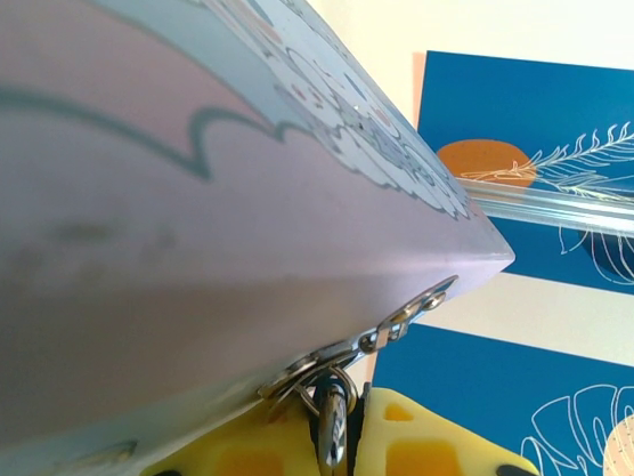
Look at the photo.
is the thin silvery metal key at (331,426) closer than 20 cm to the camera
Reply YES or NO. YES
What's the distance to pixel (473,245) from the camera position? 11.4 cm
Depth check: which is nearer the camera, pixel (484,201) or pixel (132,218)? pixel (132,218)
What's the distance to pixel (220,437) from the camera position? 7.1 cm
